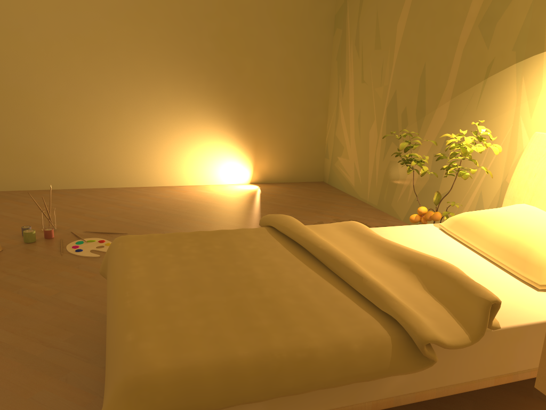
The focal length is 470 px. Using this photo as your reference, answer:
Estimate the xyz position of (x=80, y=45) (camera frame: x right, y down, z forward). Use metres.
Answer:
(-1.76, -1.46, 4.33)

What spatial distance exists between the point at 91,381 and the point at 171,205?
2.54 metres

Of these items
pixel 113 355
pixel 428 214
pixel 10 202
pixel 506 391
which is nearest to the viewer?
pixel 113 355

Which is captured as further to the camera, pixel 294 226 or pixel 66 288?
pixel 66 288

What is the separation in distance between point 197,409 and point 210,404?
0.11 feet

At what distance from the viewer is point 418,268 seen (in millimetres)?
1747

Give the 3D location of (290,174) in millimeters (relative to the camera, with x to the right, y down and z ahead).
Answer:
(201, -346, 5333)

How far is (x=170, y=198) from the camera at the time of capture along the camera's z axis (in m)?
4.42

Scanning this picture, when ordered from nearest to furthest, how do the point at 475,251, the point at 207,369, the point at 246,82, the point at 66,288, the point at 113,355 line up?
the point at 207,369, the point at 113,355, the point at 475,251, the point at 66,288, the point at 246,82

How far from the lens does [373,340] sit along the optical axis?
1.32 metres

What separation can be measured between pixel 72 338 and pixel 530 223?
81.0 inches

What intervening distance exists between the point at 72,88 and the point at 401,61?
2976 mm

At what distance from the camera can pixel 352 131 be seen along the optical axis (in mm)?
4782

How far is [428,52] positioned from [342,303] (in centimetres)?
272

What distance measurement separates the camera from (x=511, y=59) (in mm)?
2870

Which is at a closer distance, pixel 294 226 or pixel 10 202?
pixel 294 226

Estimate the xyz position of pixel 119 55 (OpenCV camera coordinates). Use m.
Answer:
(-1.44, -1.41, 4.46)

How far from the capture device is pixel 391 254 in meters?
1.92

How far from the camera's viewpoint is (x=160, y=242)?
2.01 meters

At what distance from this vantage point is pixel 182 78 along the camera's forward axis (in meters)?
4.69

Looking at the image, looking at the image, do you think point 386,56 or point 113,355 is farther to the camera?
point 386,56

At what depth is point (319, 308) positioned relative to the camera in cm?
149

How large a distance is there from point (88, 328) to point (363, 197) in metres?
3.09
